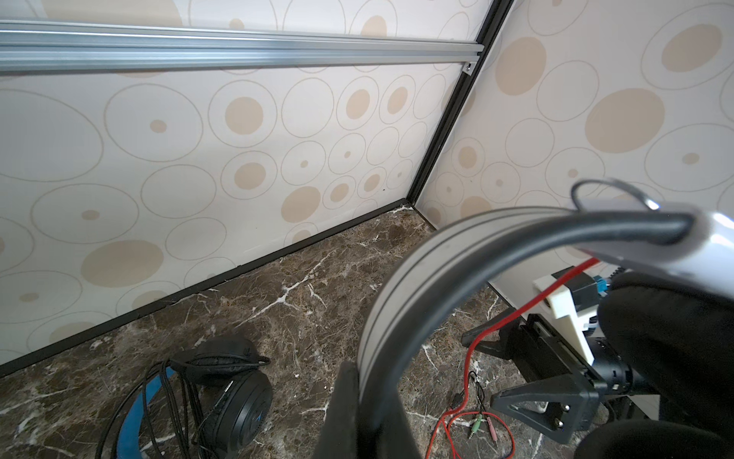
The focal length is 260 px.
the depth at the surface at (270, 272), in meters? -> 0.594
Camera-wise, the surface at (286, 312) or the surface at (273, 440), which is closer? -> surface at (273, 440)
What's the distance from my viewpoint to the surface at (335, 242), in meters? -> 0.693
From this vantage point, how far off is the surface at (244, 69), in meters? -> 0.356
